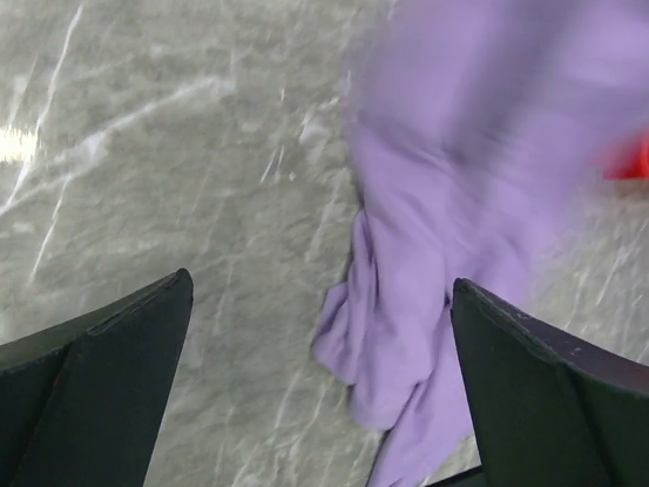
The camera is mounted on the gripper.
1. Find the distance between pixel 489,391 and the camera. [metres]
0.111 metres
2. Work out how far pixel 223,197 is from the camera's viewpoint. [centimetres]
29.1 centimetres
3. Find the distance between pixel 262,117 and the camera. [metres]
0.301 metres
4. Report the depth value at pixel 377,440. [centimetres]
36.5 centimetres
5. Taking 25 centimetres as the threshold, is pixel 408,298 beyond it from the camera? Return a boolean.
true
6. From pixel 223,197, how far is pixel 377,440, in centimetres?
22.5 centimetres
